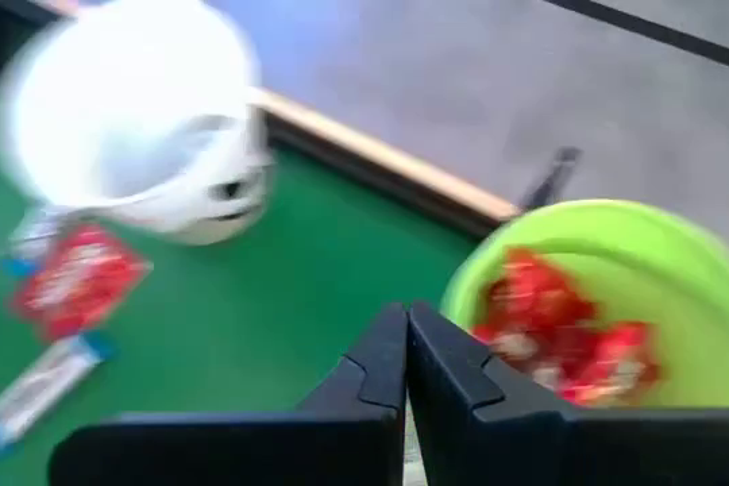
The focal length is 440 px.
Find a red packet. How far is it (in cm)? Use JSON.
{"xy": [66, 297], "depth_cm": 32.9}
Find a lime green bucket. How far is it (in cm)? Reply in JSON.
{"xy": [663, 277], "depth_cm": 24.1}
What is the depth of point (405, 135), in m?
1.388
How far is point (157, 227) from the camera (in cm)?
29.1
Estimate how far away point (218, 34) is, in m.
0.277
